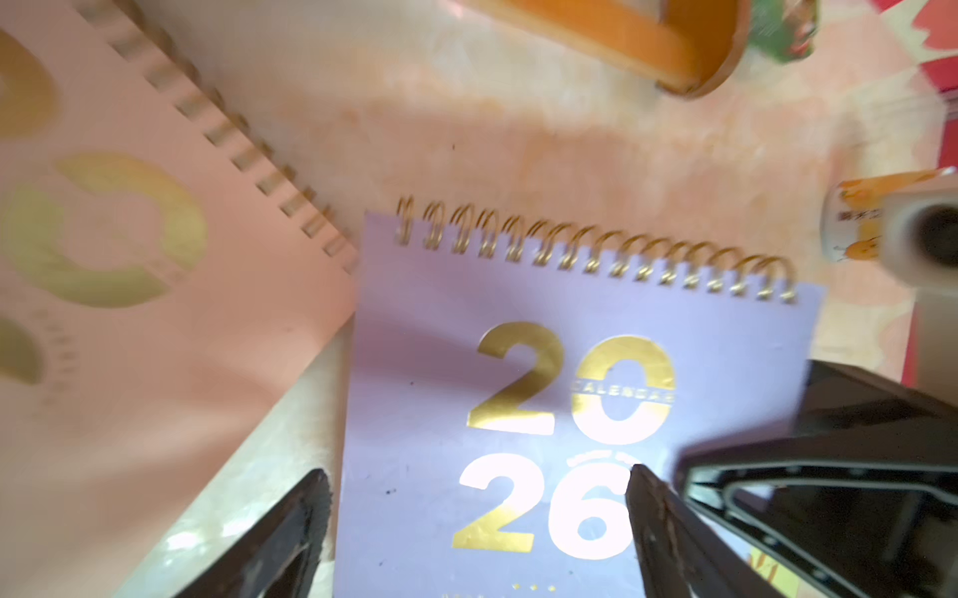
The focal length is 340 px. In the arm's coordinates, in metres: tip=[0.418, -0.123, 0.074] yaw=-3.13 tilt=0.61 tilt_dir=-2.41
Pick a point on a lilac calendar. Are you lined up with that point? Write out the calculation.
Lilac calendar: pixel (540, 370)
Going straight down, the gripper lands at: (454, 458)
Error right in the image ≈ 0.025 m
Error up in the image ≈ 0.027 m
Image right, in the arm's axes = (cos(yaw), sin(yaw)) = (cos(-3.13), sin(-3.13)) = (-1.000, -0.012)
Image up, in the arm's axes = (-sin(yaw), cos(yaw)) = (0.012, -1.000)
Move = error right × image right + error up × image up = 0.025 × (-1.000, -0.012) + 0.027 × (0.012, -1.000) = (-0.025, -0.027) m
Goal = tip + move = (0.418, -0.123) + (-0.025, -0.027) = (0.393, -0.150) m
Distance to move = √((-0.025)² + (-0.027)²) = 0.037 m
Lined up (within 0.02 m)? 0.037 ≥ 0.02, so no
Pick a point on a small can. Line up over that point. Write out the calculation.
Small can: pixel (853, 202)
Going straight down, the gripper lands at: (454, 458)
Error right in the image ≈ 0.401 m
Error up in the image ≈ 0.108 m
Image right, in the arm's axes = (cos(yaw), sin(yaw)) = (cos(-3.13), sin(-3.13)) = (-1.000, -0.012)
Image up, in the arm's axes = (-sin(yaw), cos(yaw)) = (0.012, -1.000)
Move = error right × image right + error up × image up = 0.401 × (-1.000, -0.012) + 0.108 × (0.012, -1.000) = (-0.400, -0.113) m
Goal = tip + move = (0.418, -0.123) + (-0.400, -0.113) = (0.018, -0.236) m
Distance to move = √((-0.400)² + (-0.113)²) = 0.416 m
Lined up already (within 0.02 m)? 0.416 ≥ 0.02, so no
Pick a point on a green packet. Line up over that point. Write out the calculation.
Green packet: pixel (783, 30)
Going straight down, the gripper lands at: (454, 458)
Error right in the image ≈ 0.238 m
Error up in the image ≈ 0.196 m
Image right, in the arm's axes = (cos(yaw), sin(yaw)) = (cos(-3.13), sin(-3.13)) = (-1.000, -0.012)
Image up, in the arm's axes = (-sin(yaw), cos(yaw)) = (0.012, -1.000)
Move = error right × image right + error up × image up = 0.238 × (-1.000, -0.012) + 0.196 × (0.012, -1.000) = (-0.236, -0.199) m
Goal = tip + move = (0.418, -0.123) + (-0.236, -0.199) = (0.182, -0.322) m
Distance to move = √((-0.236)² + (-0.199)²) = 0.309 m
Lined up already (within 0.02 m)? 0.309 ≥ 0.02, so no
